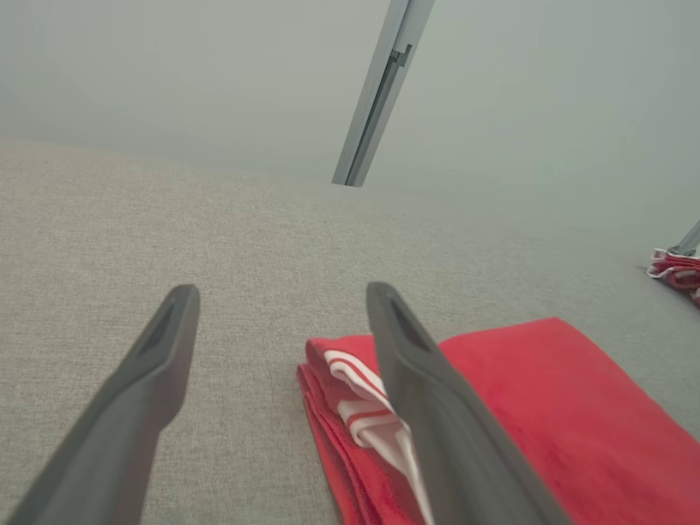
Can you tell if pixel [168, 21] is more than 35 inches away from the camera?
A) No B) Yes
A

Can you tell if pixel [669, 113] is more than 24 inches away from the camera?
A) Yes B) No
A

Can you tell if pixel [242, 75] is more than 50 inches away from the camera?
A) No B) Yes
A

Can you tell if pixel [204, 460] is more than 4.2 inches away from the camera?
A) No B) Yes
B

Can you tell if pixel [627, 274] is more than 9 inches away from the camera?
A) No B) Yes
B

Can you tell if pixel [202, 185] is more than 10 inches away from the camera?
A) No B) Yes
B

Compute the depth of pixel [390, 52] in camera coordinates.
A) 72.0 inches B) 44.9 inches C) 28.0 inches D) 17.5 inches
C

